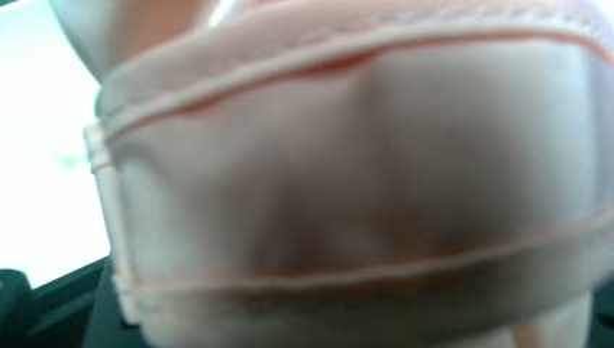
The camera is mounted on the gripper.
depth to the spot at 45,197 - 11.1 inches
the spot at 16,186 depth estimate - 11.2 inches
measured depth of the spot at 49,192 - 11.2 inches
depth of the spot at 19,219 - 10.8 inches
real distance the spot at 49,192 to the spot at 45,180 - 0.5 inches
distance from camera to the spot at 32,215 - 10.9 inches
